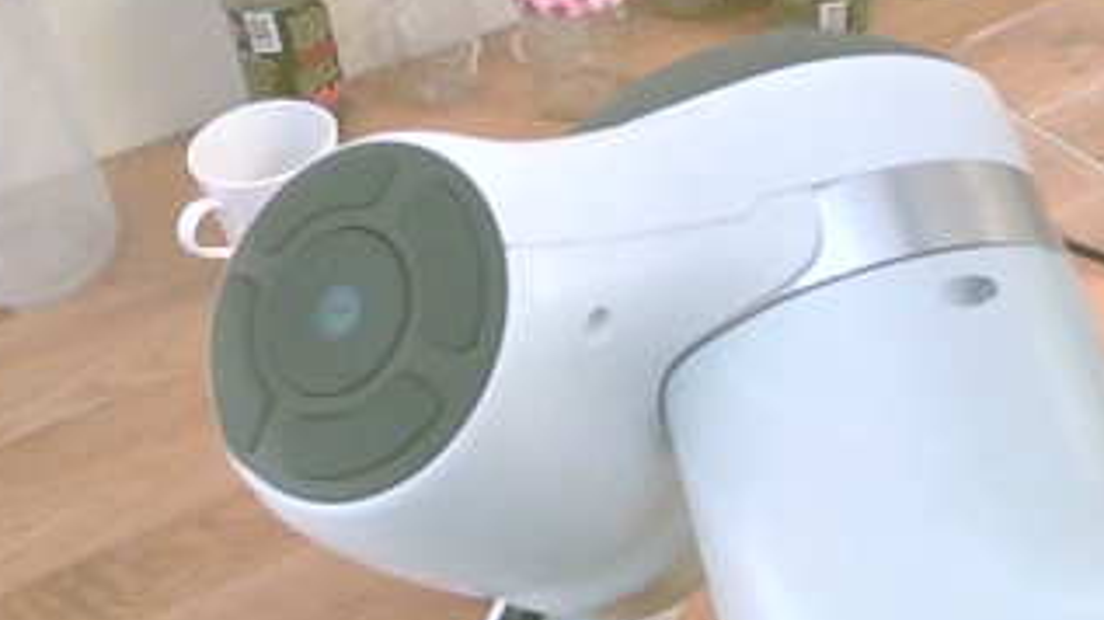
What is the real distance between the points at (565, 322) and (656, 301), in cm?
1.9
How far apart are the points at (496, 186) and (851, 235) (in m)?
0.069
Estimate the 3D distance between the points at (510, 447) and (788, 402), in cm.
5.4
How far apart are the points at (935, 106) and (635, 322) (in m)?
0.079
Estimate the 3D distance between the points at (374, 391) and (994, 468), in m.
0.113
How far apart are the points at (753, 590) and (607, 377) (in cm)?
4.9
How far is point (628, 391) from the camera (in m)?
0.275
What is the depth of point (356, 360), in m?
0.250
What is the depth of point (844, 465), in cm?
25.1
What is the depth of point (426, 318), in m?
0.246
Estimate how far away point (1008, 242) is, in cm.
27.2
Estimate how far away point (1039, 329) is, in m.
0.264
